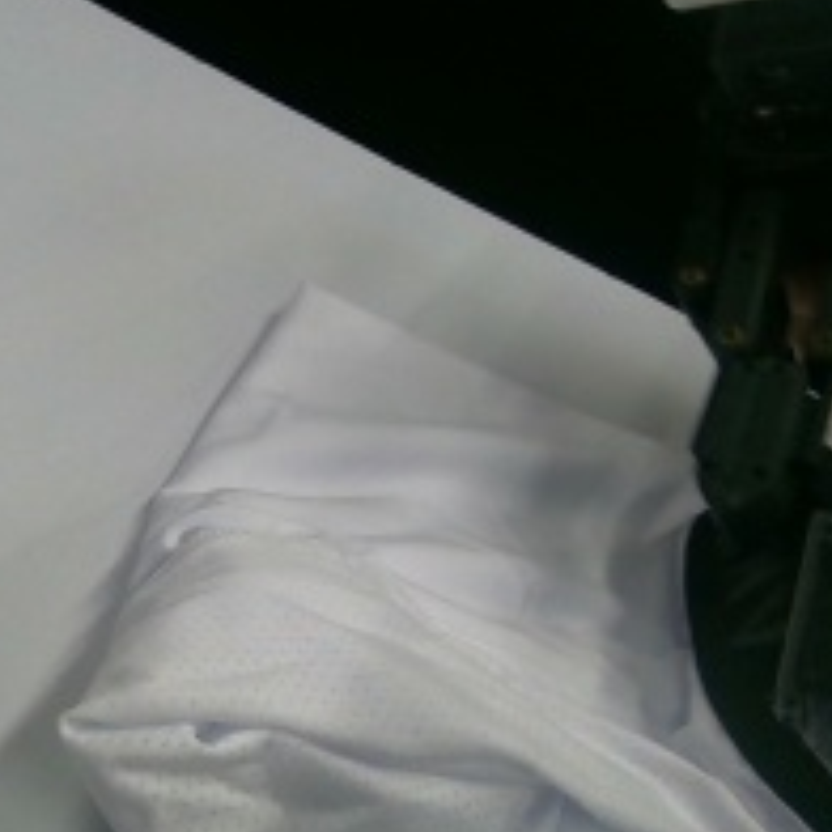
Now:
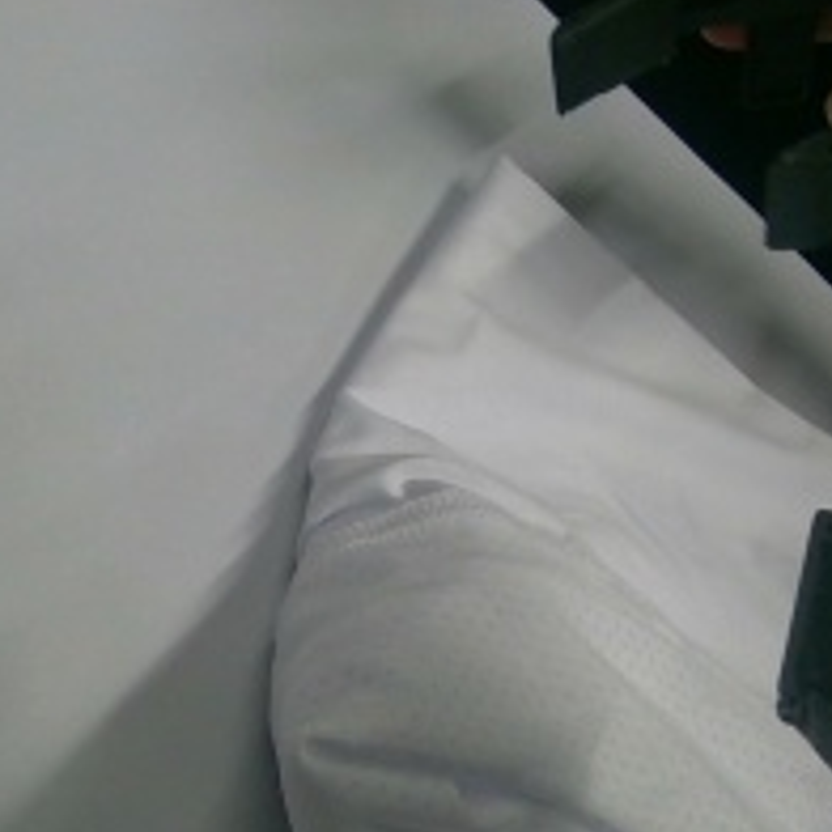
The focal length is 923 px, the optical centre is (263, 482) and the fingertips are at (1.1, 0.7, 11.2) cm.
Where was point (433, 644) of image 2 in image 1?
[177, 638]
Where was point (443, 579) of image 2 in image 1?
[191, 594]
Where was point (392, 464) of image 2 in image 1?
[174, 526]
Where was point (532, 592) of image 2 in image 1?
[264, 588]
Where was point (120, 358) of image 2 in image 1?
out of view
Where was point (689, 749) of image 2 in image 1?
[409, 675]
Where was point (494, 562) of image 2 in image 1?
[237, 573]
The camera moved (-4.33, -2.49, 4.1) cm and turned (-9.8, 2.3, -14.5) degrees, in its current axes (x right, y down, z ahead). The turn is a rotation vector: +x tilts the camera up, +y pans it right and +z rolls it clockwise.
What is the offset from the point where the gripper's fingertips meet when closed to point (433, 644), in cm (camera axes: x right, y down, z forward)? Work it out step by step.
Match in image 1: (177, 638)
Lens distortion: small
With the camera's turn undone = (177, 638) rotated by (9.8, -2.3, 14.5) degrees = (125, 450)
Parallax in x = 125 - 433 = -308 px
Pixels from centre = 125 - 263 = -138 px
Depth = (focal length × move right - pixels from centre × move ahead) / parallax = (923 × (-4.33) - (-138) × 4.1) / (-308) = (-3996.59 - (-565.8)) / (-308) = -3430.79 / (-308) = 11.1 cm
Right of the camera = (x - centre x) × depth / focal length = (433 - 263) × 11.1 / 923 = 2.0 cm
Down from the camera = (y - centre y) × depth / focal length = (644 - 482) × 11.1 / 923 = 1.9 cm
Offset = (right, down, depth) - fingertips = (2.0, 1.9, 11.1) - (1.1, 0.7, 11.2) = (0.9, 1.2, -0.1) cm
Between the fingers? maybe
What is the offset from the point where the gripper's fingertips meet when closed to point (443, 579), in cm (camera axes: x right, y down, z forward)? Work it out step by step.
Match in image 1: (191, 594)
Lens distortion: small
With the camera's turn undone = (191, 594) rotated by (9.8, -2.3, 14.5) degrees = (148, 411)
Parallax in x = 148 - 443 = -295 px
Pixels from centre = 148 - 263 = -115 px
Depth = (focal length × move right - pixels from centre × move ahead) / parallax = (923 × (-4.33) - (-115) × 4.1) / (-295) = (-3996.59 - (-471.5)) / (-295) = -3525.09 / (-295) = 11.9 cm
Right of the camera = (x - centre x) × depth / focal length = (443 - 263) × 11.9 / 923 = 2.3 cm
Down from the camera = (y - centre y) × depth / focal length = (579 - 482) × 11.9 / 923 = 1.3 cm
Offset = (right, down, depth) - fingertips = (2.3, 1.3, 11.9) - (1.1, 0.7, 11.2) = (1.2, 0.6, 0.7) cm
Between the fingers? maybe
